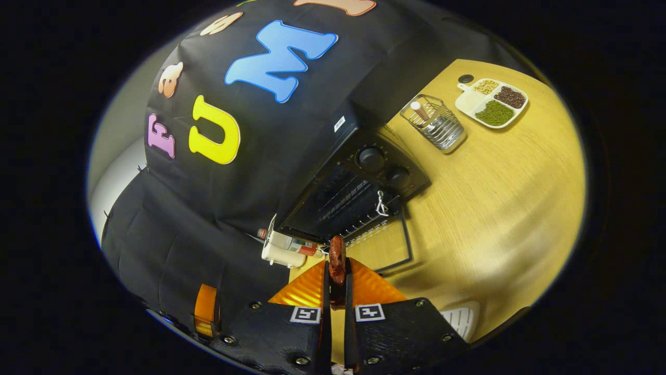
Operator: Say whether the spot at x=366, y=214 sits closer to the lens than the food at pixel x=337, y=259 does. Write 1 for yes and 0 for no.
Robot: 0
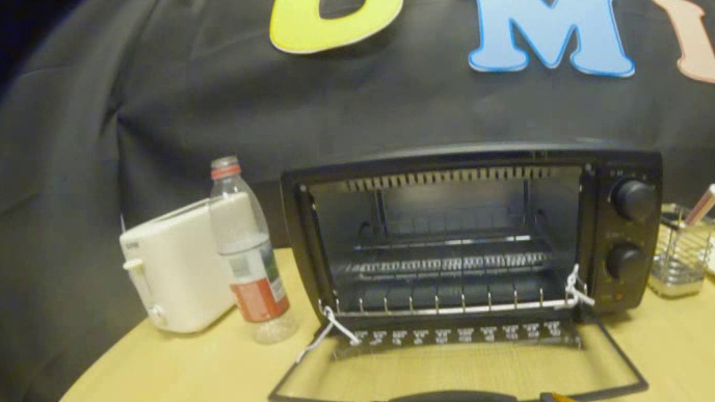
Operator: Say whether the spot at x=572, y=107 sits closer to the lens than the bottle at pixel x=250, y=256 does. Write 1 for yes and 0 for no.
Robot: 0
